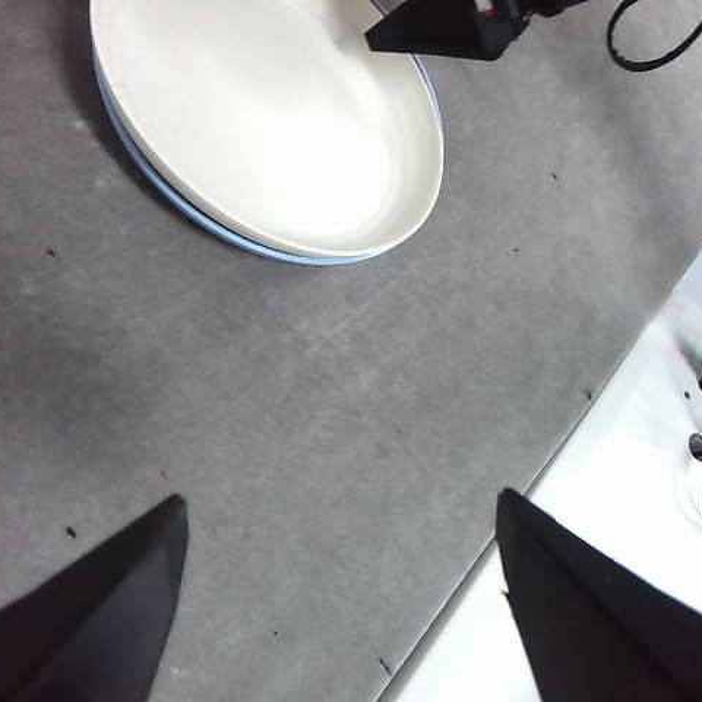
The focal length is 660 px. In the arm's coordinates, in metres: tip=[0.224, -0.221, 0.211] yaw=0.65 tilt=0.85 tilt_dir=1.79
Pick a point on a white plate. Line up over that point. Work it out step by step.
White plate: pixel (299, 135)
Where the gripper would land: (159, 578)
Offset right in the image ≈ 0.052 m
Offset up in the image ≈ 0.240 m
Image right, in the arm's axes = (cos(yaw), sin(yaw)) = (cos(0.65), sin(0.65)) = (0.796, 0.605)
Image up, in the arm's axes = (-sin(yaw), cos(yaw)) = (-0.605, 0.796)
Move = offset right · image right + offset up · image up = 0.052 · (0.796, 0.605) + 0.240 · (-0.605, 0.796) = (-0.104, 0.223) m
New position = tip + move = (0.224, -0.221) + (-0.104, 0.223) = (0.120, 0.002) m
Distance to move = √((-0.104)² + 0.223²) = 0.246 m
Lined up before moving (within 0.02 m)? 0.246 ≥ 0.02, so no
